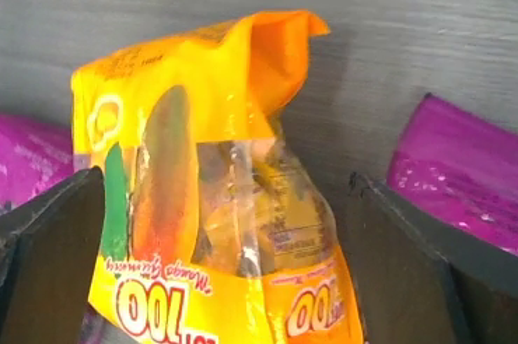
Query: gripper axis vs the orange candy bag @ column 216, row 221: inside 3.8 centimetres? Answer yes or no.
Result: No
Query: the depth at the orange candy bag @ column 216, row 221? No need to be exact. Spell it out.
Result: Twenty-one centimetres
